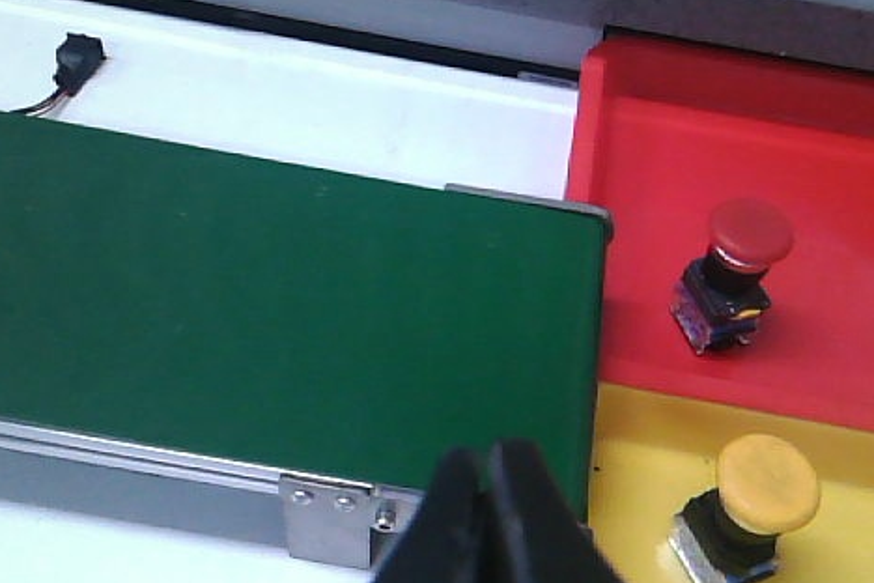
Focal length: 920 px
In camera coordinates, the yellow button has a depth of 0.34m.
The real-world width of the yellow button is close to 0.04m.
